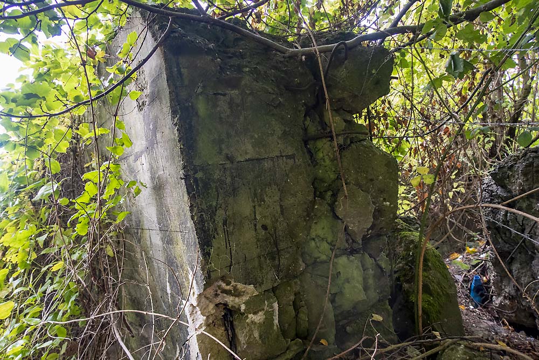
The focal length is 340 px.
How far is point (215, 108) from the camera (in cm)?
159.6
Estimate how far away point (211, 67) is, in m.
1.607
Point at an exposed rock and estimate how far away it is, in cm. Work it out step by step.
Location: (432, 287)
Edges: (399, 221), (440, 332)
Size in the image = sqrt((440 - 399)^2 + (332 - 221)^2) = 118 px
True size: about 75.0 cm
Distance = focal length * true size / size in the image = 340 * 75.0 / 118 = 216.1 cm
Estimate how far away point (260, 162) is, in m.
1.692
